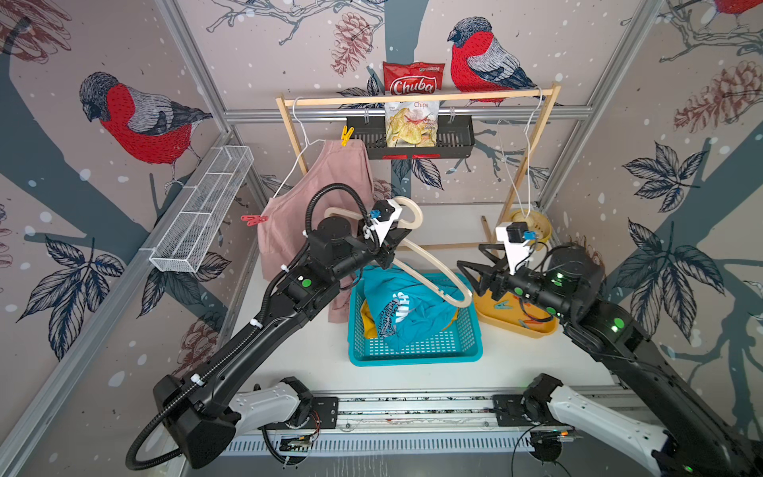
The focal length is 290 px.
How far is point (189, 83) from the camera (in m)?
0.839
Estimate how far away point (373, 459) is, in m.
0.689
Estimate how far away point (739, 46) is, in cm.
56.1
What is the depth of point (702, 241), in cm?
64.5
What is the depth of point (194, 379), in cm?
38.9
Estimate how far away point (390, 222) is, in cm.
54.0
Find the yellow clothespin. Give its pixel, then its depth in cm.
(346, 134), 78.2 cm
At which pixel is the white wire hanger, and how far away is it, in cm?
(499, 122), 102.1 cm
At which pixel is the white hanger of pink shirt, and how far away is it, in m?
(308, 142), 0.683 m
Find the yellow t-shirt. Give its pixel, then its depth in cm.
(368, 316), 86.2 cm
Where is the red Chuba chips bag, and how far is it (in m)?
(408, 125), 0.871 m
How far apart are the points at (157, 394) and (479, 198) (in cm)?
117.6
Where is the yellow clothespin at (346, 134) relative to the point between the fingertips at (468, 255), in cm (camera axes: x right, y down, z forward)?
-28.6, -31.4, 16.4
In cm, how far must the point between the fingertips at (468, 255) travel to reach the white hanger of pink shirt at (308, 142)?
45.0
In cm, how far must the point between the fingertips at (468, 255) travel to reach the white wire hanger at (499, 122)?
63.0
